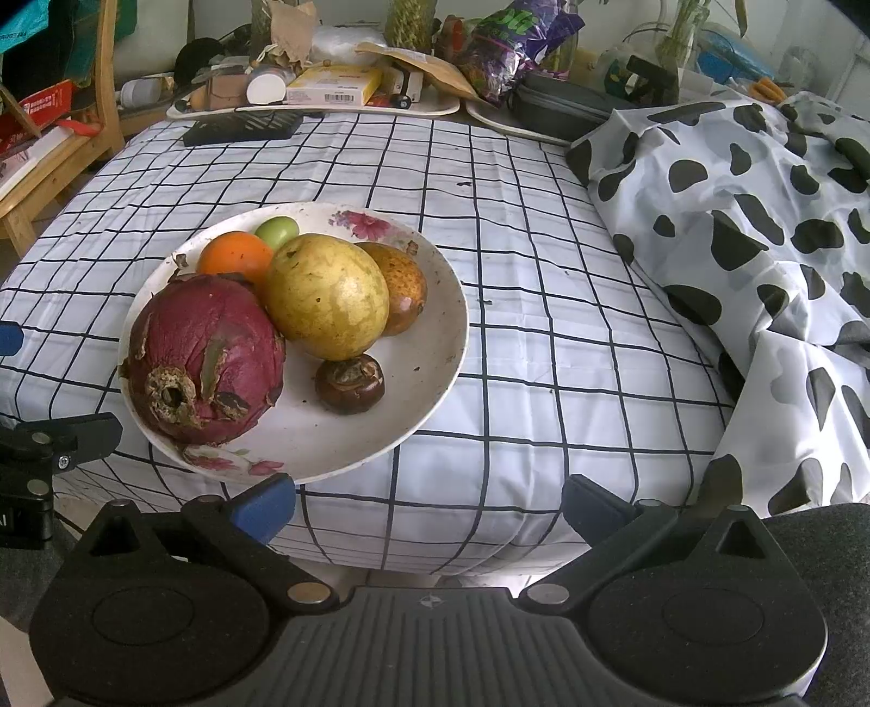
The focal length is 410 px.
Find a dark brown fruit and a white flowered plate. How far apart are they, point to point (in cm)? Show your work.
Dark brown fruit: at (350, 383), depth ~ 19.5 cm
White flowered plate: at (429, 348), depth ~ 22.4 cm
Gap in the image plane ~ 4.3 cm
Depth gap = 22.4 - 19.5 = 2.9 cm
Straight-line distance = sqrt(gap in the image plane**2 + depth gap**2) = sqrt(4.3**2 + 2.9**2) = 5.2 cm
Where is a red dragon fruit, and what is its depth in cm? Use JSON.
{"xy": [206, 353], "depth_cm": 13.8}
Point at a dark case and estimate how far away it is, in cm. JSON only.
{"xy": [560, 109], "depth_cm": 39.5}
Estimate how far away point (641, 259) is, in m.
0.326
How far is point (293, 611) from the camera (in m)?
0.051
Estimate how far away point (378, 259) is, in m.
0.220
